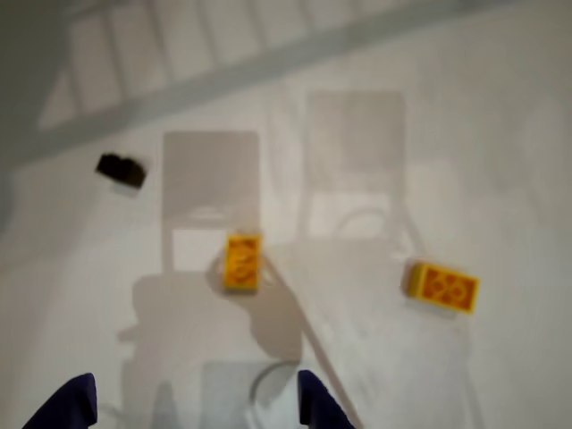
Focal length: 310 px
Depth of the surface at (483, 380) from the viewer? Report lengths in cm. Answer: Around 15.8 centimetres
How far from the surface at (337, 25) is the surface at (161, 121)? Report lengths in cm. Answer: Around 11.8 centimetres
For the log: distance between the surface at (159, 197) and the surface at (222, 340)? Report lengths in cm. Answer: Around 8.8 centimetres
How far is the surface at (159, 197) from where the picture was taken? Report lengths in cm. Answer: Around 18.1 centimetres
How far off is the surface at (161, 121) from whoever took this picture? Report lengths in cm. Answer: Around 18.5 centimetres
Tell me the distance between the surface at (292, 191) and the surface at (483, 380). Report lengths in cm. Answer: Around 13.9 centimetres
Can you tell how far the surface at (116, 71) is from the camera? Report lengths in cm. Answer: Around 19.1 centimetres
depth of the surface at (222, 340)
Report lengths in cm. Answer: Around 17.0 centimetres
